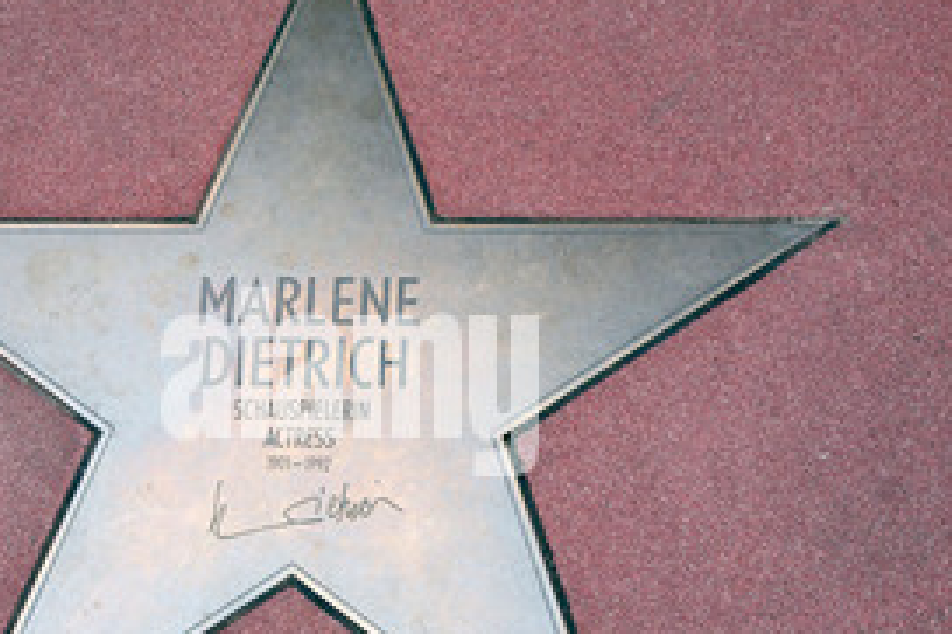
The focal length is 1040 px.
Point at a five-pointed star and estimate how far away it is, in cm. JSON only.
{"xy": [218, 492], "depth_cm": 86.4}
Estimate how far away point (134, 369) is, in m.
0.88
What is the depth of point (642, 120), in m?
0.93
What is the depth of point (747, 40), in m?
0.94
